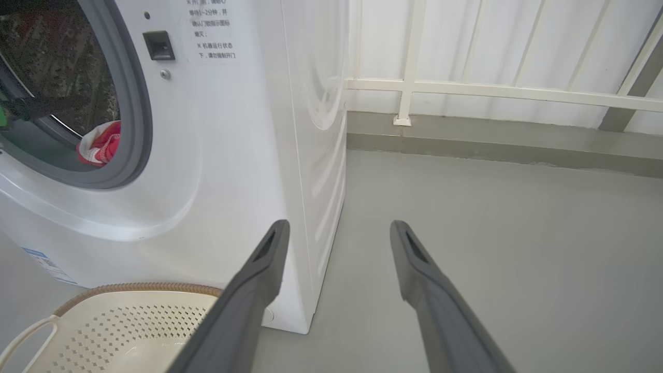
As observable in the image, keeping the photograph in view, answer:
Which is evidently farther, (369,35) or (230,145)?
(369,35)

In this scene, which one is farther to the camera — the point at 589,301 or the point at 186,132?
the point at 589,301

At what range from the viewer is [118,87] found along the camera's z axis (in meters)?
0.241

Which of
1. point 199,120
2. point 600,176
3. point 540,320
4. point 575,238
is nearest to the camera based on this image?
point 199,120

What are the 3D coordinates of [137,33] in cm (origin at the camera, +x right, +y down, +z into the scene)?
(-17.0, -15.3, 20.8)

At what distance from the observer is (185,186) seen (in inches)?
12.02

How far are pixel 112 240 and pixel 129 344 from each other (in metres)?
0.237

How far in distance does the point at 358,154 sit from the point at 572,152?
2.777ft

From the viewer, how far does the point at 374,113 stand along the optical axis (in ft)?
4.250

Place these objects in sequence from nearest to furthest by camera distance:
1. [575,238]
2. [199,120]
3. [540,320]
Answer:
1. [199,120]
2. [540,320]
3. [575,238]

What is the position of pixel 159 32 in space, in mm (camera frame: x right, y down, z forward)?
(-145, -148, 203)

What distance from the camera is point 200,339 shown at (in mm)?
61

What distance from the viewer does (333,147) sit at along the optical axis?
53.8 cm

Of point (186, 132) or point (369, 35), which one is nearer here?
point (186, 132)

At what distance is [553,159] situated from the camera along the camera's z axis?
101.4 cm

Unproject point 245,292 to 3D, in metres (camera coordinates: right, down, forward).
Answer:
(-0.026, 0.023, 0.074)

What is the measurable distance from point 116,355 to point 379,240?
24.36 inches

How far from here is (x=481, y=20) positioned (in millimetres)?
952

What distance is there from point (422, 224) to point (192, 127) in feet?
2.188

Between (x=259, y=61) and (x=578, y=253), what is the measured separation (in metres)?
0.869

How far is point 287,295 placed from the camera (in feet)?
1.288

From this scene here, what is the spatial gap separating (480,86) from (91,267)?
4.448 feet

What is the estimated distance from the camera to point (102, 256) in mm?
426
